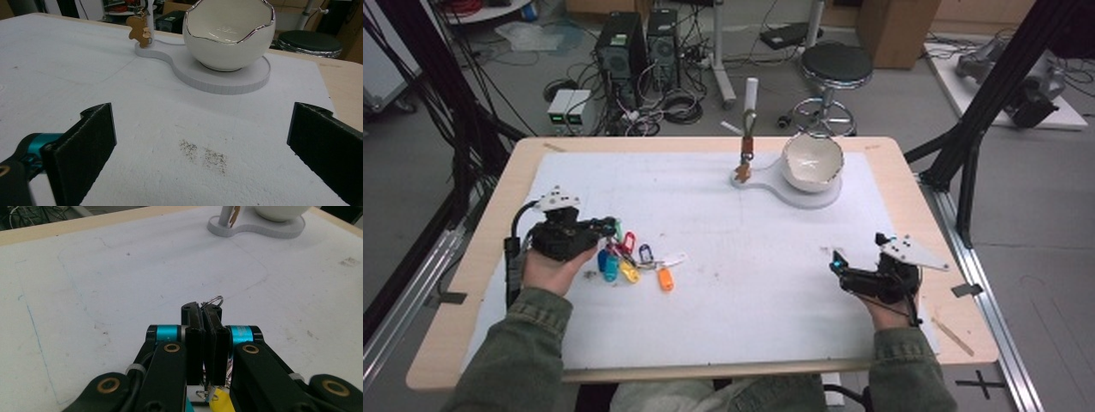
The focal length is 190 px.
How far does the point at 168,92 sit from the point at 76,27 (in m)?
0.381

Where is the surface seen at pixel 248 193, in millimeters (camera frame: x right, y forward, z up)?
(58, 159, -77)

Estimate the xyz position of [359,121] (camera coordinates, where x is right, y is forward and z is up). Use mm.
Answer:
(248, 256, -25)

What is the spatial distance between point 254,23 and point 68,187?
31.2 centimetres

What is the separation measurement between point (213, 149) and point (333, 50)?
3.455 feet

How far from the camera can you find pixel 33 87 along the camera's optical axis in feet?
0.891

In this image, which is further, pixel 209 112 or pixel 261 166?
pixel 209 112

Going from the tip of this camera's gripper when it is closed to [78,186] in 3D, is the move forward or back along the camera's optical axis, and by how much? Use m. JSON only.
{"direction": "back", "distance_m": 0.050}

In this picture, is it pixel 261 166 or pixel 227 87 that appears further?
pixel 227 87

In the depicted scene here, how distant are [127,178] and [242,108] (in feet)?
0.536

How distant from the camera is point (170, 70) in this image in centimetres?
31.9

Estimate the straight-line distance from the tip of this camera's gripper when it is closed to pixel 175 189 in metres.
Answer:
0.083

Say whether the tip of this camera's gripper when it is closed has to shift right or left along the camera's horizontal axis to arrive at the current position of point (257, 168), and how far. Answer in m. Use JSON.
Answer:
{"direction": "right", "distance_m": 0.064}

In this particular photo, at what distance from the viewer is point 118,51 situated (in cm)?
37.1

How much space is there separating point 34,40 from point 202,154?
0.453 metres

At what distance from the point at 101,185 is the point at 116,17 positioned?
279.3cm

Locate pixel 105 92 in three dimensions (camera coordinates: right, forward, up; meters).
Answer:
(-0.108, 0.266, 0.016)

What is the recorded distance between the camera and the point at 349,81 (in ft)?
1.105

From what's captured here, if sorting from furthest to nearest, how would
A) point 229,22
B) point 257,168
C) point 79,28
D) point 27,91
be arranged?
point 79,28
point 229,22
point 27,91
point 257,168

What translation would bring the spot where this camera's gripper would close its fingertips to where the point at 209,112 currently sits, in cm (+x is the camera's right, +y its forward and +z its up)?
(2.7, 12.6, -0.4)

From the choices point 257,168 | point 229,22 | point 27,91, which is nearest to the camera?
point 257,168

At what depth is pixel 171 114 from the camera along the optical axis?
0.764 ft

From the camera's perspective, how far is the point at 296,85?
29.4 cm

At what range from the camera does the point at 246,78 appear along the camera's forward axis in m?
0.280

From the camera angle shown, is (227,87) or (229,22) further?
(229,22)

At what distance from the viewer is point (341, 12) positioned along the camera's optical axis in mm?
1872

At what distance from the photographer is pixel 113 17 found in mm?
2496
